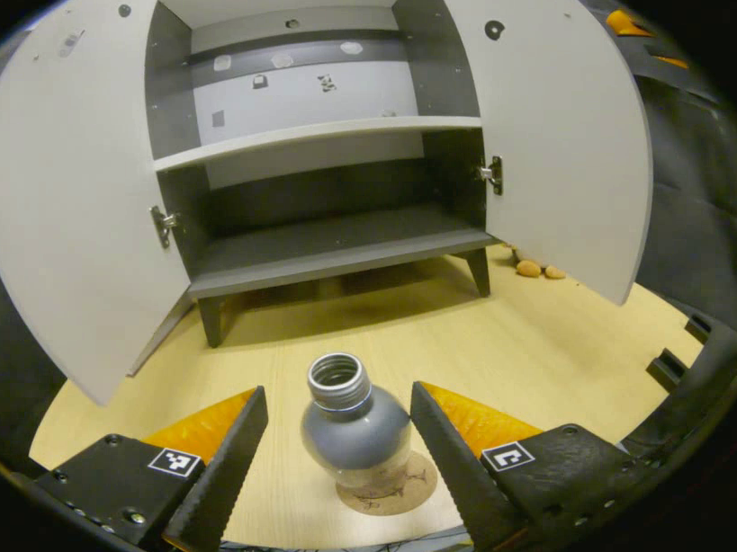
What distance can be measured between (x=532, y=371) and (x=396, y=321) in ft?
0.703

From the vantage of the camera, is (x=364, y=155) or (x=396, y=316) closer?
(x=396, y=316)

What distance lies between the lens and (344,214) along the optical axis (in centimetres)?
55.0

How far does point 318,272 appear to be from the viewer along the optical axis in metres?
0.345

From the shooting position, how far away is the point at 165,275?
274 mm

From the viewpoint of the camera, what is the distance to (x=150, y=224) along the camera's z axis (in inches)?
9.89

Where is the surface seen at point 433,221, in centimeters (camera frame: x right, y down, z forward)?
(10.6, -9.8, 44.8)

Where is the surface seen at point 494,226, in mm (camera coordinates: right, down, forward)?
(174, -75, 363)

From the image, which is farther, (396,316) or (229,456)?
(396,316)

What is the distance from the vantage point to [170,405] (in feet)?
0.935

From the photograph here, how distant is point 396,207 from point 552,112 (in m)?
0.380

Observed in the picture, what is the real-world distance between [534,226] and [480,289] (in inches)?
6.99

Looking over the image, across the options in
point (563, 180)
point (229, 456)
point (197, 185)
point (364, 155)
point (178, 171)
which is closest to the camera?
point (229, 456)

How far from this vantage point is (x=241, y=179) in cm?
49.6

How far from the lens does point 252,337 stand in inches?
16.53

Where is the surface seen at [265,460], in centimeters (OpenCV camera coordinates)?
(-10.1, 22.3, 22.8)

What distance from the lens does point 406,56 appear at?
467 millimetres

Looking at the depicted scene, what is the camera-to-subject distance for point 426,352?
0.358 m

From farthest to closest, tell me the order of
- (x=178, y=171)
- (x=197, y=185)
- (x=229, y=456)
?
(x=197, y=185) → (x=178, y=171) → (x=229, y=456)

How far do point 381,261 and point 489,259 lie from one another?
0.302m

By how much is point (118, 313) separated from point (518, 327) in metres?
0.478

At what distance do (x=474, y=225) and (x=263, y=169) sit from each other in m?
0.405

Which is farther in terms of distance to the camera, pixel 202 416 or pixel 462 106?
pixel 462 106
